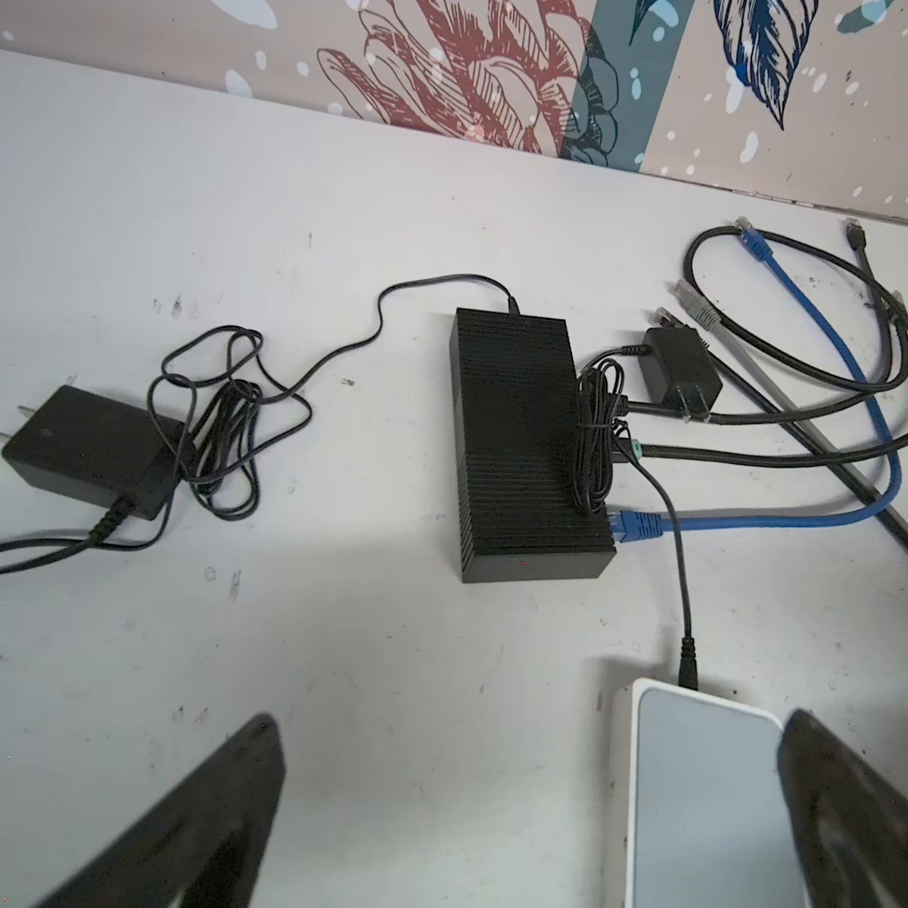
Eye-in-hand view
> If you swept your gaze across the photo from one side edge to the other, which edge, left or right, should you start from to reach the small white box @ (699, 793) as early as possible?
right
> Which half of the frame is the better place to drop a tool that must not touch the part of the small white box @ (699, 793), right or left?
left
> If the gripper moved a little to the right in this view, would it get closer to the black power adapter @ (86, 452)?
no
